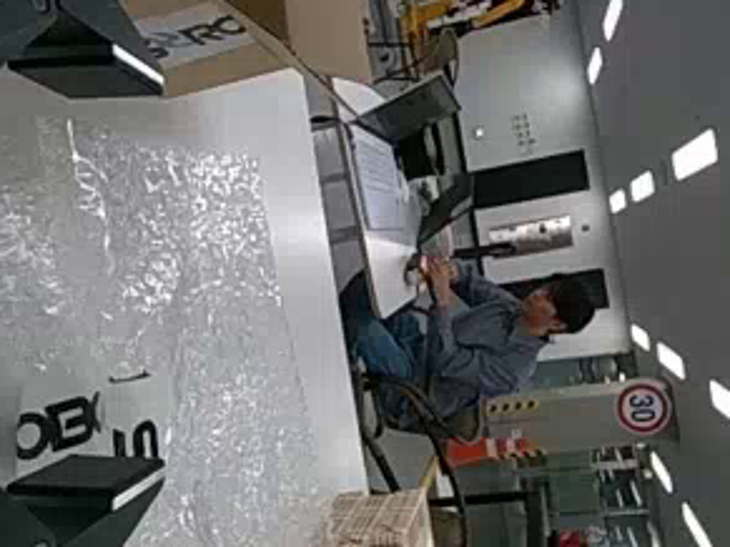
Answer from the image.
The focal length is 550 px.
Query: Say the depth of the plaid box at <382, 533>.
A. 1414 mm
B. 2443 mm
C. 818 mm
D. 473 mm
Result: D
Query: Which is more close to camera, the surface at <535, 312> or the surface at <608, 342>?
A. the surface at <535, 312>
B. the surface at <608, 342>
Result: A
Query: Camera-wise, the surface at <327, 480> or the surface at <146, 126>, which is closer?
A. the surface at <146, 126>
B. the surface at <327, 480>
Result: A
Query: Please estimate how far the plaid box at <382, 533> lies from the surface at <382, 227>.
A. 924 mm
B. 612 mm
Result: A
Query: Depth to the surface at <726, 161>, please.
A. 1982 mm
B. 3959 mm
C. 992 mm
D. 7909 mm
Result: B
